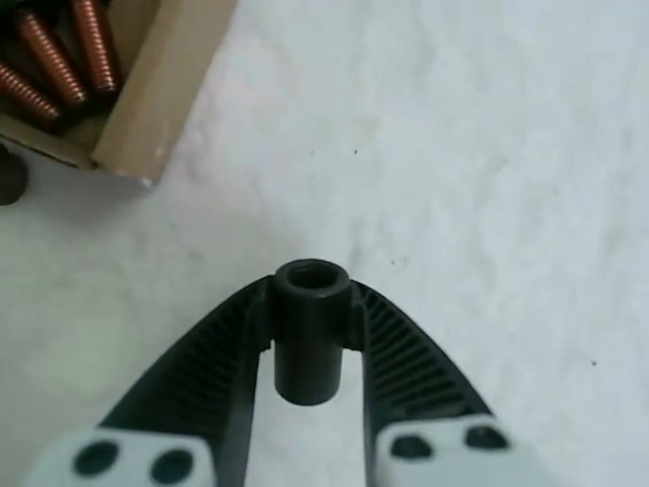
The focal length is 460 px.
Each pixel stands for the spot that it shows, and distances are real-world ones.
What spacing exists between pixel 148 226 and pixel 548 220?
0.456ft

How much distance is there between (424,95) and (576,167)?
6.1 centimetres

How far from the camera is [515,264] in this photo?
0.162 metres

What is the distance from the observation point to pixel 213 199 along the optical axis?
157mm

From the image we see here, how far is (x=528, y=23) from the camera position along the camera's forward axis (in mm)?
166

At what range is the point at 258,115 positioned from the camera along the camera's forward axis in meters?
0.159

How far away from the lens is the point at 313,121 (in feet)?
0.527

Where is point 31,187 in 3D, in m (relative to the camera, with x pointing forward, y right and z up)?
(0.153, -0.102, 0.019)

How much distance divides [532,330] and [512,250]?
0.029 metres

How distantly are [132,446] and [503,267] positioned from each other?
0.129m

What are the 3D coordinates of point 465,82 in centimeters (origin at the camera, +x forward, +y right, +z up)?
(16.4, 4.6, 5.8)

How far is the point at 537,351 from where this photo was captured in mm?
162

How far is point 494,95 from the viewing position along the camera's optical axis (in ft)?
0.539

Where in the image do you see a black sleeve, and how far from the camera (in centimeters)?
(307, 345), 12.2 centimeters

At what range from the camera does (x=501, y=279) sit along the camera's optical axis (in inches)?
6.37
